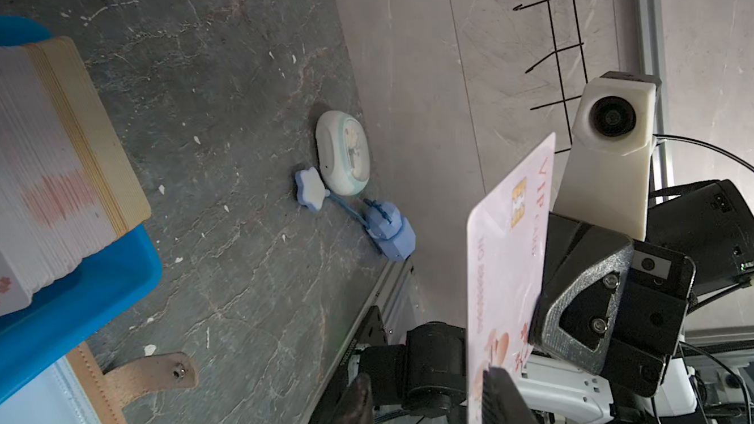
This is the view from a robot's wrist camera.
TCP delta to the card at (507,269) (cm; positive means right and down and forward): (2.1, -2.1, 2.1)
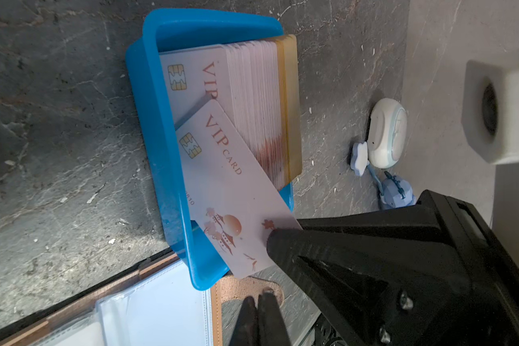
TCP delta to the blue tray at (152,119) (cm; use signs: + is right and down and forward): (-4.9, -4.9, 5.6)
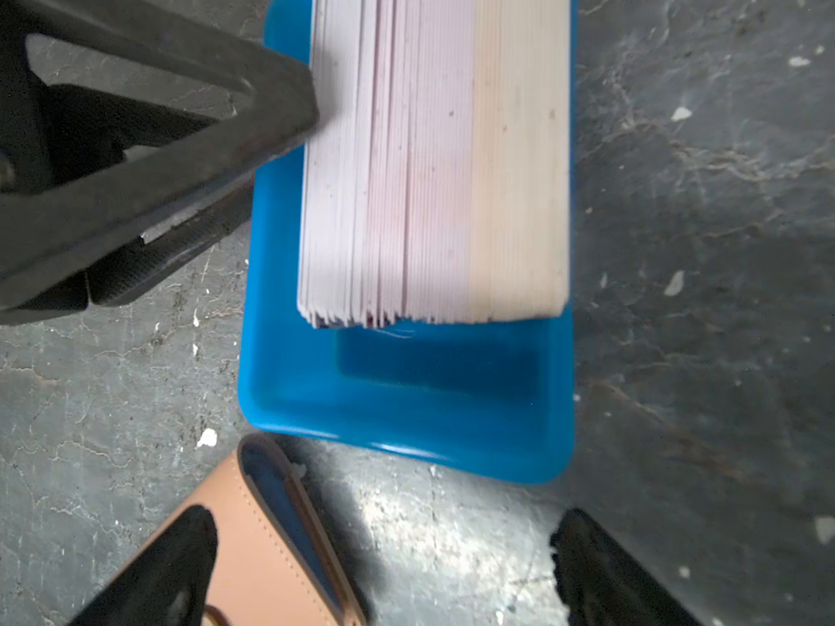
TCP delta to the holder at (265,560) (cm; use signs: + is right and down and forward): (-4.5, 5.8, 2.9)
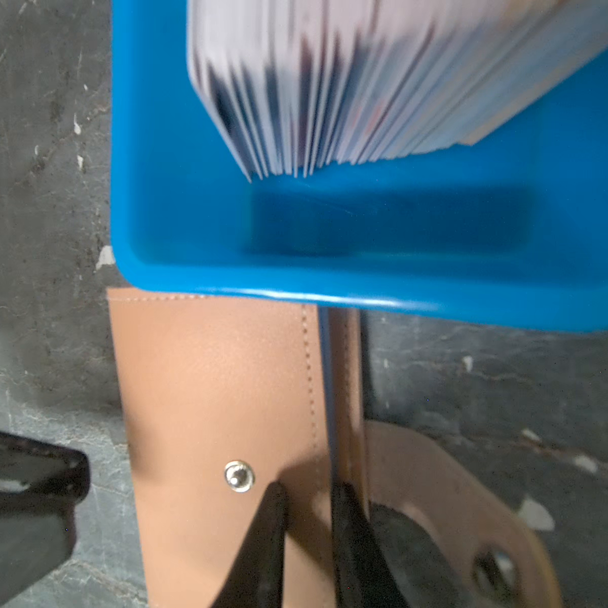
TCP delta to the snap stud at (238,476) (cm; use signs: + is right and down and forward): (-2.3, -0.2, 0.5)
